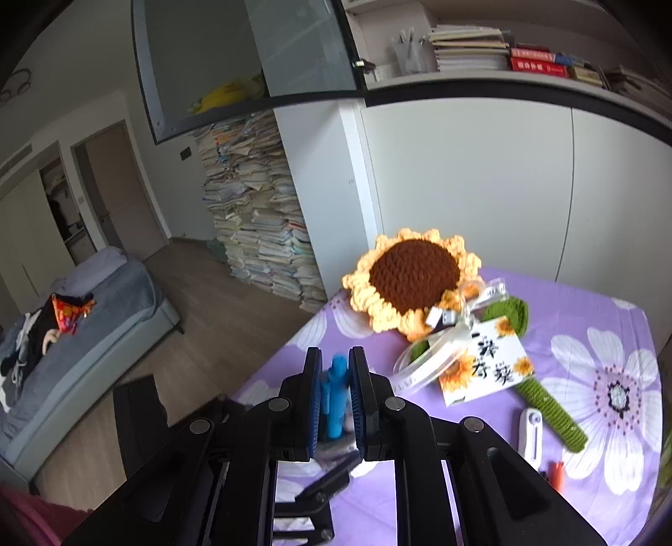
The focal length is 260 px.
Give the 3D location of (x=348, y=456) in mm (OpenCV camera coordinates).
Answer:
(10, 117, 152)

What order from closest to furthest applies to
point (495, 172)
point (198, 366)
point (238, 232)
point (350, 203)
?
point (495, 172), point (350, 203), point (198, 366), point (238, 232)

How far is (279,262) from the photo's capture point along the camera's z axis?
1.236 metres

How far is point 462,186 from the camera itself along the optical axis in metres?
0.522

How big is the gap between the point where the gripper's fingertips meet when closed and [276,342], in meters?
1.046

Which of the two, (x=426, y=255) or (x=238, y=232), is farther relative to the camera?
(x=238, y=232)

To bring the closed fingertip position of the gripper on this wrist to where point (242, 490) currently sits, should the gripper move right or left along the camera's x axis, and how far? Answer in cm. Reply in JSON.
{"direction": "left", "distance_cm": 2.2}

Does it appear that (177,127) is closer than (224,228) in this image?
Yes

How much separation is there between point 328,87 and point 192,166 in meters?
1.937

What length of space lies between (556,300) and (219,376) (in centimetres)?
117.2

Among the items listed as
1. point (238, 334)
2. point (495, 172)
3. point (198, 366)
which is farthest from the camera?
point (238, 334)

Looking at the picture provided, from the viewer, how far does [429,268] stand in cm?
32.1

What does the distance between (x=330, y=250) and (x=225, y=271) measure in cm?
126.9

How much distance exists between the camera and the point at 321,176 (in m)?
0.672

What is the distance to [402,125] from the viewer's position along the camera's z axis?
1.687 feet

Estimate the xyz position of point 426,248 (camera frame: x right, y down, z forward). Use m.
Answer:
(0.128, -0.054, 0.340)

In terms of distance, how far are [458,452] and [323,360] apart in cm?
28.1

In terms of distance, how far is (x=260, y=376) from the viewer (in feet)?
1.072

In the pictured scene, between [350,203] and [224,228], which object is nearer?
[350,203]

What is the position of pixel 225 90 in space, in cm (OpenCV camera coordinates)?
(-17.5, -31.8, 30.1)

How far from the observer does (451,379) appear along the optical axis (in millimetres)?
235

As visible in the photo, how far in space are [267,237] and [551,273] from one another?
1128mm

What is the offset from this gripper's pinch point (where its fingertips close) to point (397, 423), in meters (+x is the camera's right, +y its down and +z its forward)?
(0.018, 0.005, -0.060)

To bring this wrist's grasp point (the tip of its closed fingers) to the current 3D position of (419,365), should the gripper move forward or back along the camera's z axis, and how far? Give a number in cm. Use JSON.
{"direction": "forward", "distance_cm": 10.5}

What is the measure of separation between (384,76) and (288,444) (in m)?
0.769

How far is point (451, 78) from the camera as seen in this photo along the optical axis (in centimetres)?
38.6

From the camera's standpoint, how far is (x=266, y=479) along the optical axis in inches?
1.96
